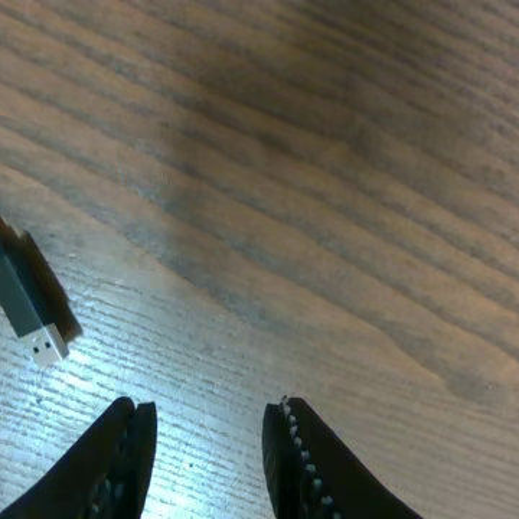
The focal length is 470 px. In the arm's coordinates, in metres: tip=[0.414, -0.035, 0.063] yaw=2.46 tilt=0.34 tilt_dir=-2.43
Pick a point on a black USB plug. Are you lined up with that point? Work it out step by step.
Black USB plug: pixel (20, 276)
Going straight down, the gripper lands at: (195, 330)
Error right in the image ≈ -0.058 m
Error up in the image ≈ 0.020 m
Image right, in the arm's axes = (cos(yaw), sin(yaw)) = (cos(2.46), sin(2.46)) = (-0.777, 0.630)
Image up, in the arm's axes = (-sin(yaw), cos(yaw)) = (-0.630, -0.777)
Move = error right · image right + error up · image up = -0.058 · (-0.777, 0.630) + 0.020 · (-0.630, -0.777) = (0.032, -0.052) m
Goal = tip + move = (0.414, -0.035) + (0.032, -0.052) = (0.446, -0.087) m
Length of the move = √(0.032² + (-0.052)²) = 0.061 m
Lined up (within 0.02 m)? 0.061 ≥ 0.02, so no
